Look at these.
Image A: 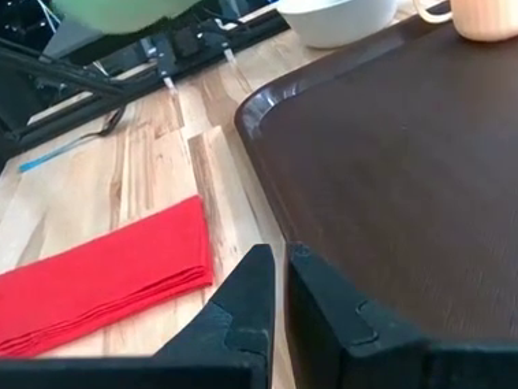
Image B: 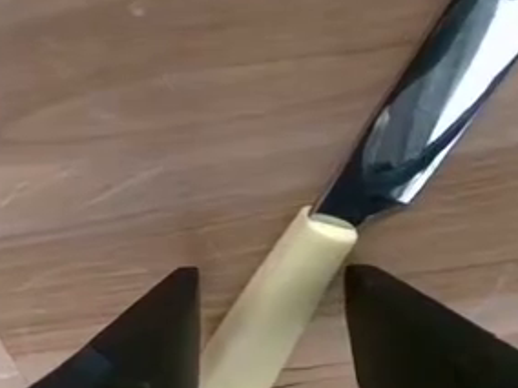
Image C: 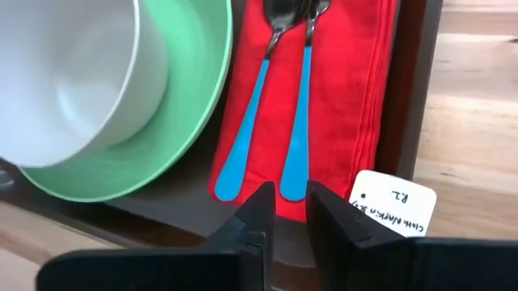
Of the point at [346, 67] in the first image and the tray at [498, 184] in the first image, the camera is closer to the tray at [498, 184] in the first image.
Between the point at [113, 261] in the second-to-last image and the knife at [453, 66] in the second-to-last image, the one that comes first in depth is the knife at [453, 66] in the second-to-last image.
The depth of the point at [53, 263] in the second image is 112 mm.
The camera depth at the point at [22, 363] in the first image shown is 34 mm.
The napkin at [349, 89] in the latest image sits 184 mm from the camera.
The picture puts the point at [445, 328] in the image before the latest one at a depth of 78 mm.
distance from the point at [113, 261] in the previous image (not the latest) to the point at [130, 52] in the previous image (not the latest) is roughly 42 mm
